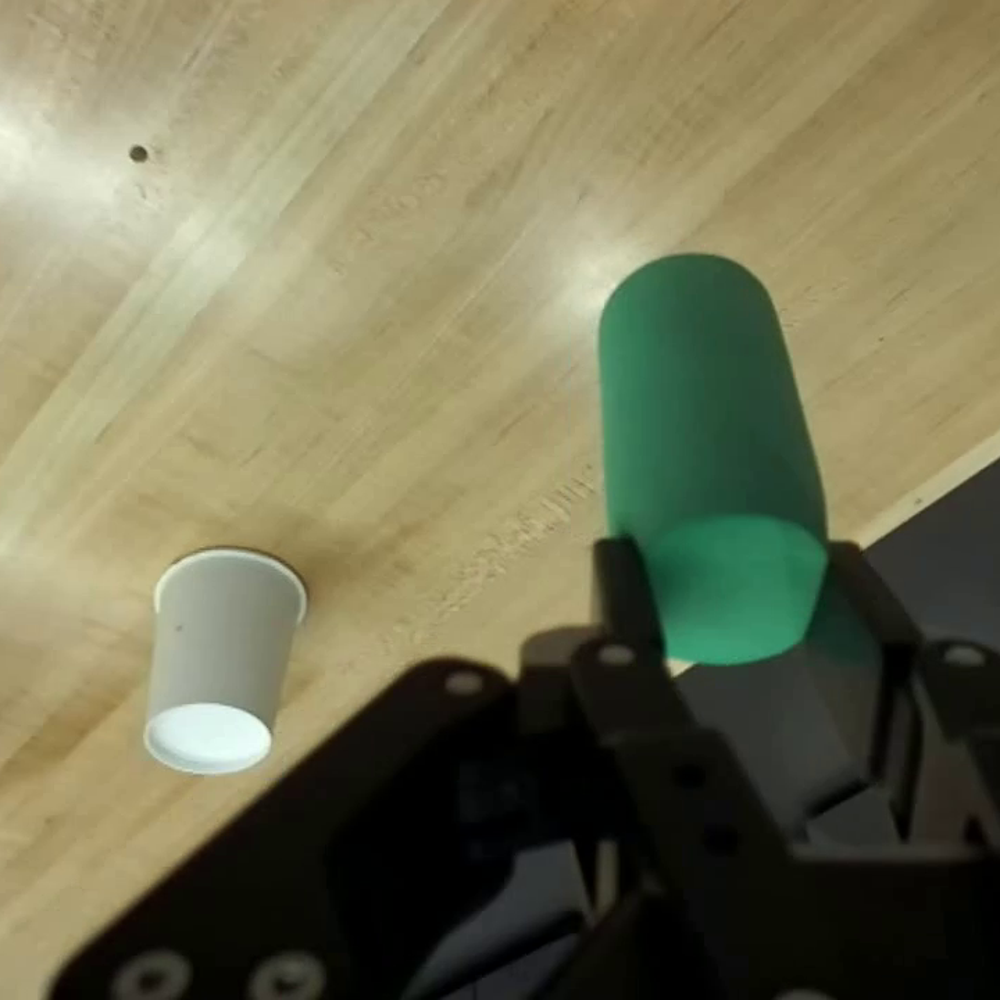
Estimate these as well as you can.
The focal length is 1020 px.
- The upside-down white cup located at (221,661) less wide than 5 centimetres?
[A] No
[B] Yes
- A
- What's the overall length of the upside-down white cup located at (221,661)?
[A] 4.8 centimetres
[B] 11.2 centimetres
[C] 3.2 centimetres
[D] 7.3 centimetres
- B
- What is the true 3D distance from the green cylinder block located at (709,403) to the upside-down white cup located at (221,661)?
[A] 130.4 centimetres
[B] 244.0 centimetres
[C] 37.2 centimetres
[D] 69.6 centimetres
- C
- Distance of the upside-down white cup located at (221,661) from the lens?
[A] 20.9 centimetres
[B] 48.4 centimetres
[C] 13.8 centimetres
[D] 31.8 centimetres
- B
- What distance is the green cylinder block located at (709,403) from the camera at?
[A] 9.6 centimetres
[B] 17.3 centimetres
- B
